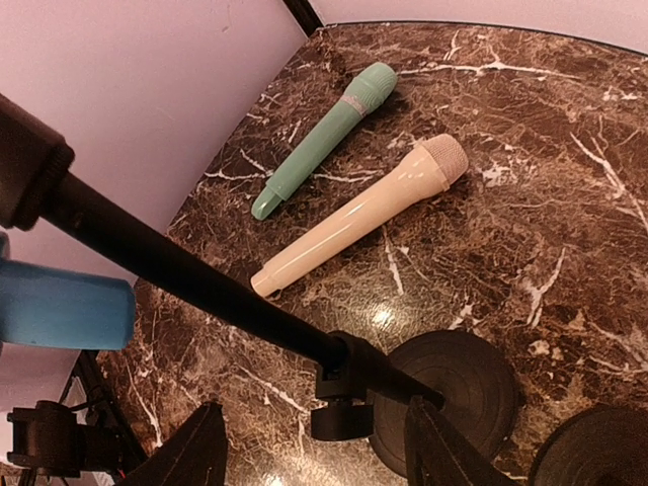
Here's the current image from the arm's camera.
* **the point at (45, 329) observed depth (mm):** 63
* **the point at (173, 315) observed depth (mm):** 412
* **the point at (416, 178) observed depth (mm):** 283
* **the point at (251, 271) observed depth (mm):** 378
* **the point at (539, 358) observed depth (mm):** 209
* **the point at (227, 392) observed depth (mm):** 325
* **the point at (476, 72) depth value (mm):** 345
